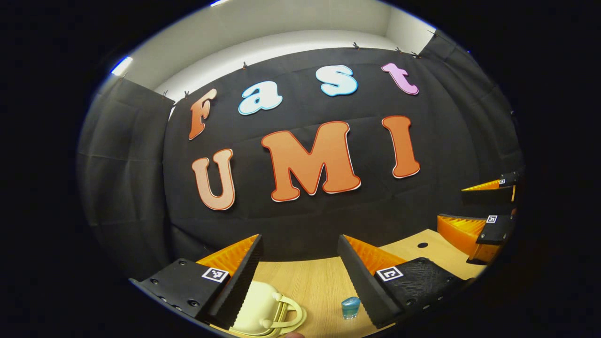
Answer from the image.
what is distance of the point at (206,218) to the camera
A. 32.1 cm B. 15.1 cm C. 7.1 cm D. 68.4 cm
D. 68.4 cm

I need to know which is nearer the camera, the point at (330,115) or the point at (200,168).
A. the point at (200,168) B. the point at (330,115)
B. the point at (330,115)

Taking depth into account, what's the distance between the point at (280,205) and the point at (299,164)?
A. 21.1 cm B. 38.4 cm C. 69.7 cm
A. 21.1 cm

